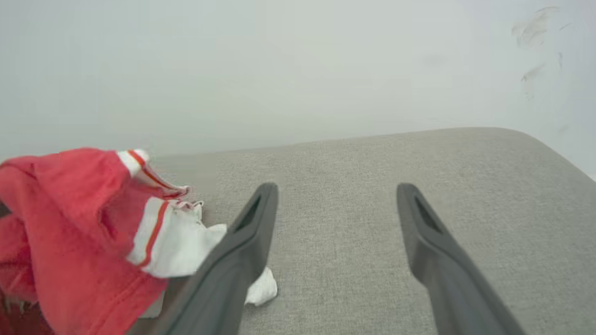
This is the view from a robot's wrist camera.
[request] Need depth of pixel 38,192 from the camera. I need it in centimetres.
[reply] 18.1 centimetres
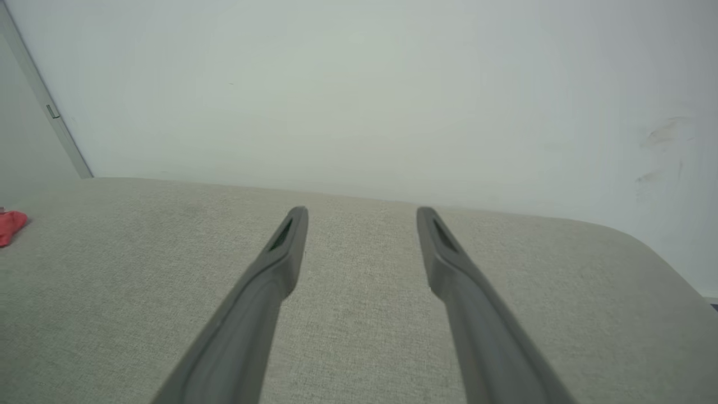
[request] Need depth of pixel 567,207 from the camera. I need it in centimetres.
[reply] 58.6 centimetres
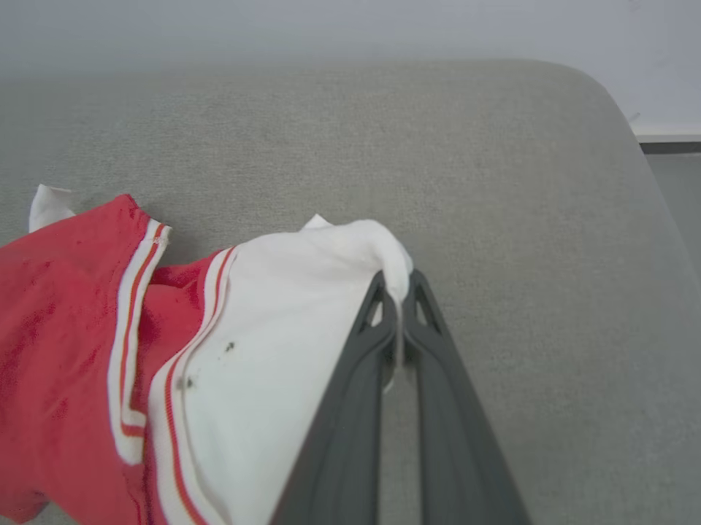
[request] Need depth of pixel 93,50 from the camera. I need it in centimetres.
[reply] 51.0 centimetres
